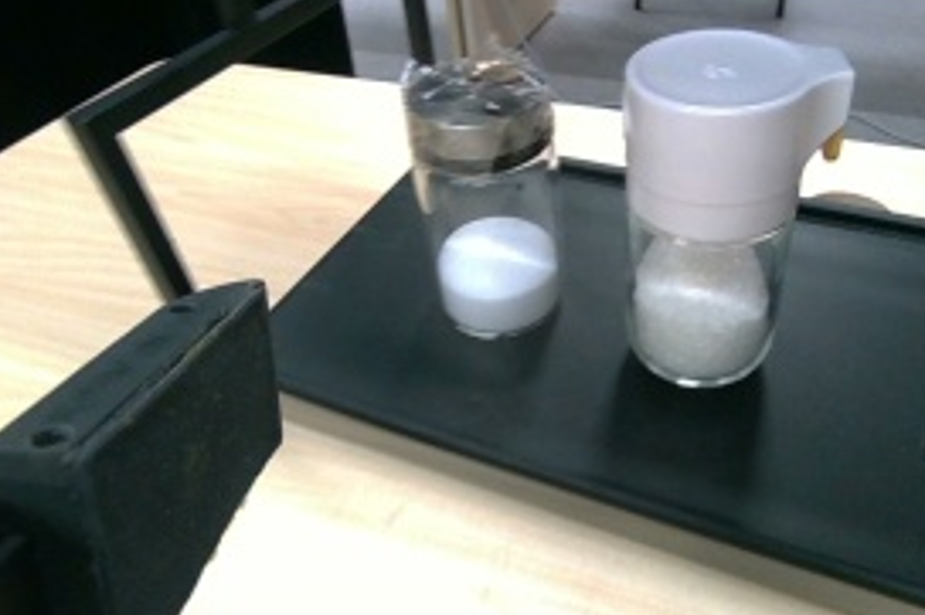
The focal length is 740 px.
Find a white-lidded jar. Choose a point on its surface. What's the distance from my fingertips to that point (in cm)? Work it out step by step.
Where the fingertips would meet: at (587, 305), depth: about 11.2 cm
White-lidded jar: at (739, 96), depth: about 21.9 cm
Ahead = object depth - fingertip depth = 21.9 - 11.2 = 10.7 cm
Right of the fingertips: about 5.3 cm
Down from the fingertips: about -5.6 cm
Total distance = sqrt(ahead^2 + right^2 + down^2) = sqrt(10.7^2 + 5.3^2 + (-5.6)^2) = 13.2 cm
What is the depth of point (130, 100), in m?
0.25
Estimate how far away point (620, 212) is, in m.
0.40
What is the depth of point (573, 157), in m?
0.46
